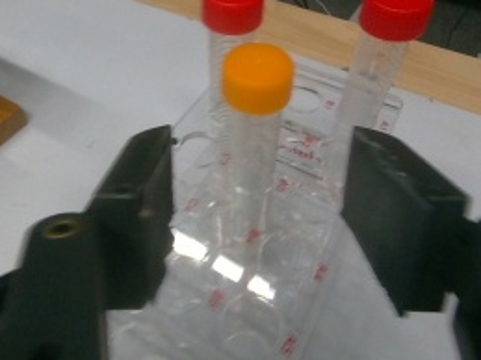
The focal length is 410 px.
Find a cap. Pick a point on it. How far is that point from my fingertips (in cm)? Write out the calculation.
Where the fingertips would meet: at (252, 160), depth ≈ 11.2 cm
Cap: at (257, 73), depth ≈ 11.1 cm
Forward = object depth − fingertip depth = 11.1 − 11.2 = -0.1 cm
Right of the fingertips ≈ 0.1 cm
Down from the fingertips ≈ -2.4 cm
Straight-line distance = √(forward² + right² + down²) = √((-0.1)² + 0.1² + (-2.4)²) = 2.4 cm
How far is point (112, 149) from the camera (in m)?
0.25
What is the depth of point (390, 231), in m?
0.08
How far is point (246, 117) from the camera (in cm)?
11.9
